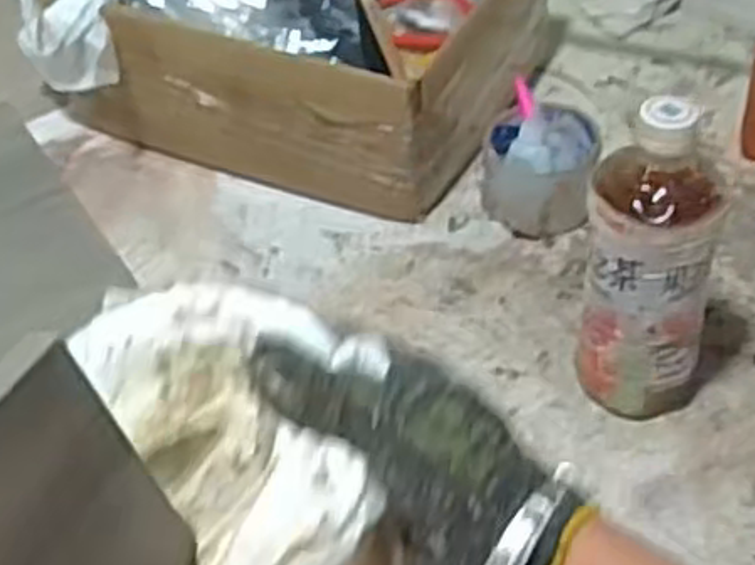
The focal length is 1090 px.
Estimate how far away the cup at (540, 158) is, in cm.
77.0
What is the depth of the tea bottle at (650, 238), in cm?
60.7
